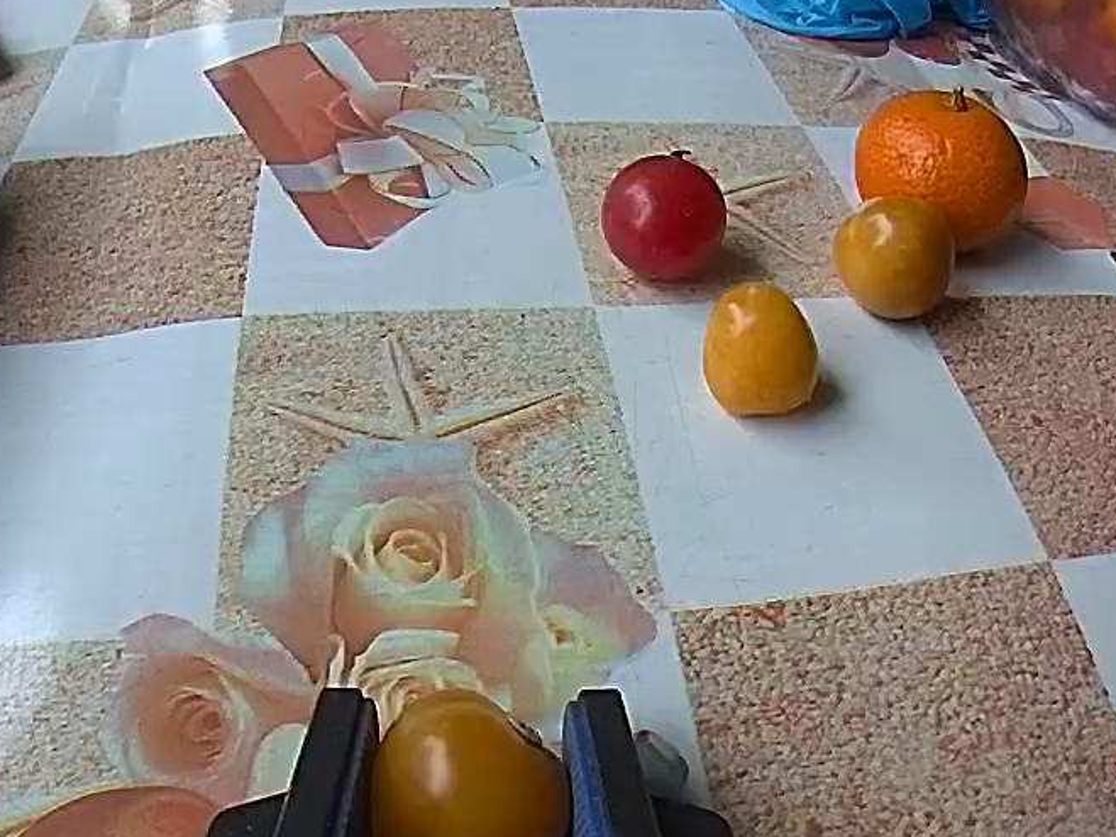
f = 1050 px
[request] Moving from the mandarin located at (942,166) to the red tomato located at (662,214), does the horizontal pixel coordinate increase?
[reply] no
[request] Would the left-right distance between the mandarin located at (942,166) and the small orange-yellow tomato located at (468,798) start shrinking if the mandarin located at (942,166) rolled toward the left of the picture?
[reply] yes
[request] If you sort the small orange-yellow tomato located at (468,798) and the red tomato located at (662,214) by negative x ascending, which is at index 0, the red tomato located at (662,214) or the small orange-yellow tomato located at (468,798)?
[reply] the red tomato
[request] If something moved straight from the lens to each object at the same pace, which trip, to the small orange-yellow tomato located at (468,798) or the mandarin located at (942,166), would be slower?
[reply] the mandarin
